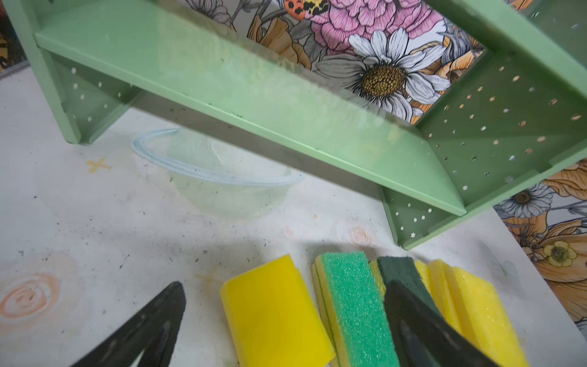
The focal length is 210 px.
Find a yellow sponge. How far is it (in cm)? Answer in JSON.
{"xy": [278, 331], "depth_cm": 18.0}
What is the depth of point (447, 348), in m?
0.06
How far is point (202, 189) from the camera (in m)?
0.28
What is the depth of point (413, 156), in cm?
31.6
